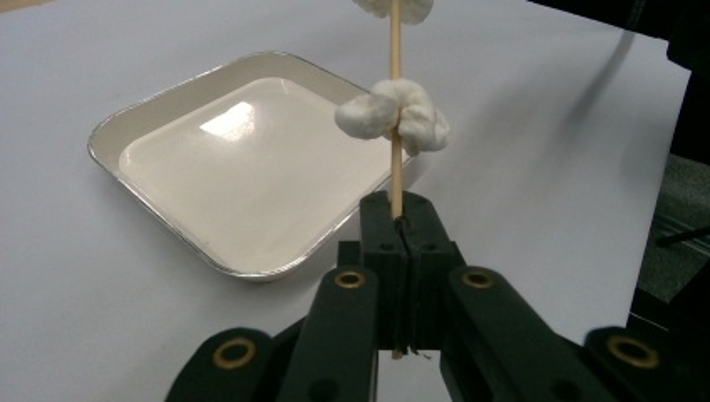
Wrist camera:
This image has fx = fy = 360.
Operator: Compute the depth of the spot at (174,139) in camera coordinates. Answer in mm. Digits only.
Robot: 225
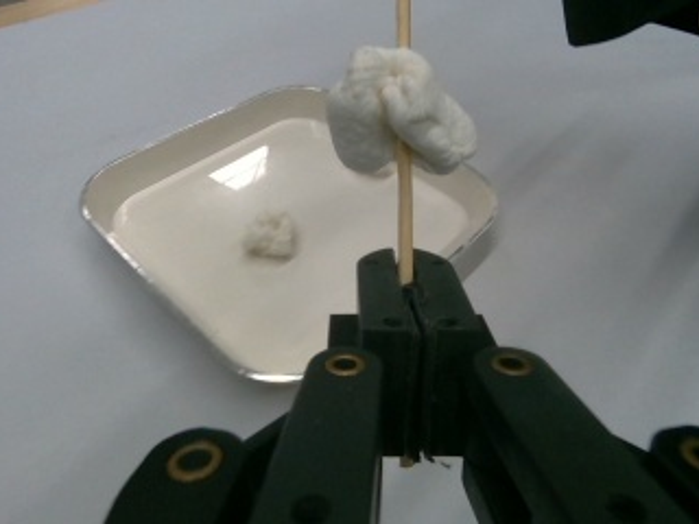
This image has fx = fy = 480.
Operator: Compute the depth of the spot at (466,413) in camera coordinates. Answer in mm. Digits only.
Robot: 77
